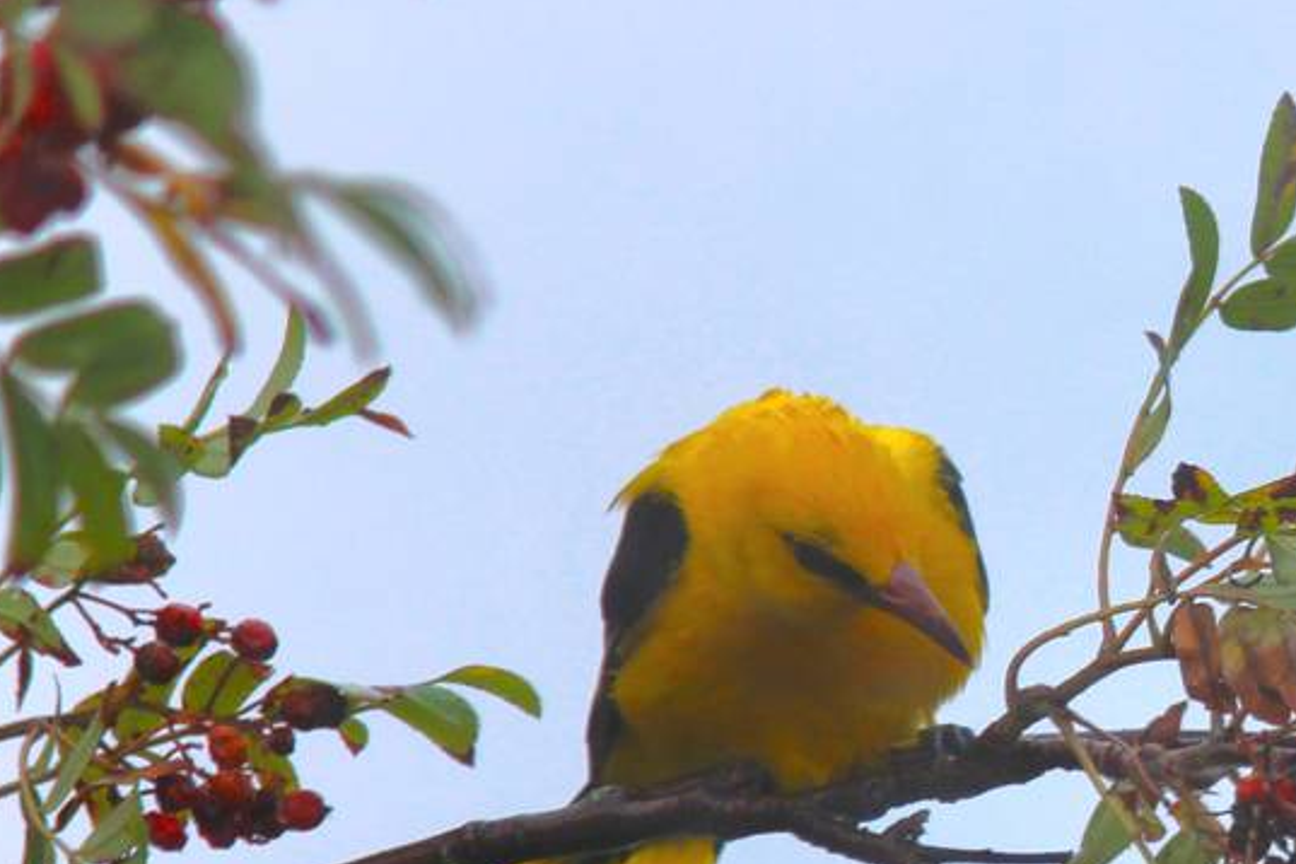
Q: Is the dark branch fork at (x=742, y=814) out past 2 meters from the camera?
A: No.
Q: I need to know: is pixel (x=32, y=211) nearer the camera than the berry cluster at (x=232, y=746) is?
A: Yes.
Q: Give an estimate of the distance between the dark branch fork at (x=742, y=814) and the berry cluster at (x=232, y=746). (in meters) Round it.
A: I'd say 0.10 meters.
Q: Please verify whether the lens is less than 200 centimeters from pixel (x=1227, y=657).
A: Yes.
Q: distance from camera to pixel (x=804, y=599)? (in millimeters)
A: Close to 1166 millimeters.
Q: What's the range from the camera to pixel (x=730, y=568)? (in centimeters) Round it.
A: I'd estimate 119 centimeters.
